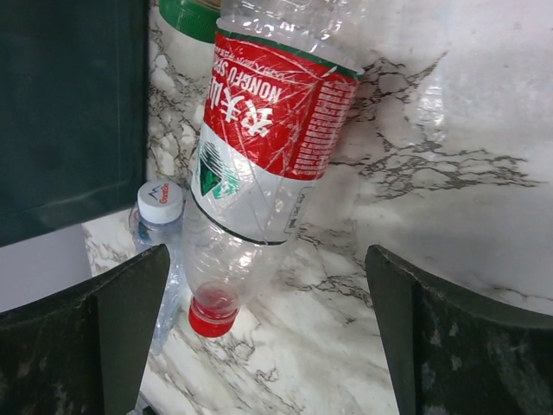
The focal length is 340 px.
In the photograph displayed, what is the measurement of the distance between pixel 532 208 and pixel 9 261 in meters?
0.623

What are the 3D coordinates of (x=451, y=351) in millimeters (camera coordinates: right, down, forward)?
(39, 32, 75)

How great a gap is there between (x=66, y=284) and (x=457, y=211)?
613 millimetres

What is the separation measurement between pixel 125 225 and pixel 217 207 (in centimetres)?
28.0

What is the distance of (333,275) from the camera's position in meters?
0.191

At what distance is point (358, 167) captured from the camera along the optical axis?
165mm

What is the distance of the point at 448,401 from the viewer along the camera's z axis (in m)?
0.078

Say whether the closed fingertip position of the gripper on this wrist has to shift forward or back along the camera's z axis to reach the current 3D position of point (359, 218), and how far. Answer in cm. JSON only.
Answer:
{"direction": "forward", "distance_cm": 2.2}

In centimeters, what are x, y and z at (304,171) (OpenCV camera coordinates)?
(1.1, -1.6, 14.3)

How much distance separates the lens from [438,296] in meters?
0.086

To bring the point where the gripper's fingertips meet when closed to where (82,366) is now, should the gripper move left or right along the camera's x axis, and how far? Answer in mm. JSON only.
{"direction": "left", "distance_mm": 44}

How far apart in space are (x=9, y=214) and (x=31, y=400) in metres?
0.225

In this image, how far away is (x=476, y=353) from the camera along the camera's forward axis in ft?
0.215

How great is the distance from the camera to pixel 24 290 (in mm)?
518

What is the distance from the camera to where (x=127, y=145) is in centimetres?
28.7

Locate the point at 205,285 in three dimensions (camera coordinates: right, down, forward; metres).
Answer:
(-0.042, 0.043, 0.194)

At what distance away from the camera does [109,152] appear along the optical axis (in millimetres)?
277

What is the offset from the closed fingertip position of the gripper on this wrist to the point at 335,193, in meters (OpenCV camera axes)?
(0.035, -0.028, 0.029)

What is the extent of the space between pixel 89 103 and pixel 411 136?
0.746 ft

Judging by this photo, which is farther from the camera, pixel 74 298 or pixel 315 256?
pixel 315 256

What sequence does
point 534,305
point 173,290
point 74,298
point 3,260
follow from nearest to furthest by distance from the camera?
point 74,298 < point 534,305 < point 173,290 < point 3,260

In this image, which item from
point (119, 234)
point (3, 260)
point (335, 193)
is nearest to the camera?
point (335, 193)

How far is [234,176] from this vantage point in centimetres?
14.7

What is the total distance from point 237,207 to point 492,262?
107 mm

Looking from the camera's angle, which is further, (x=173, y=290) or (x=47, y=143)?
(x=173, y=290)

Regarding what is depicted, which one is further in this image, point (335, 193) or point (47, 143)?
point (47, 143)

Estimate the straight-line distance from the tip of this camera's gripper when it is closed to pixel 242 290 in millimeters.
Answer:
53
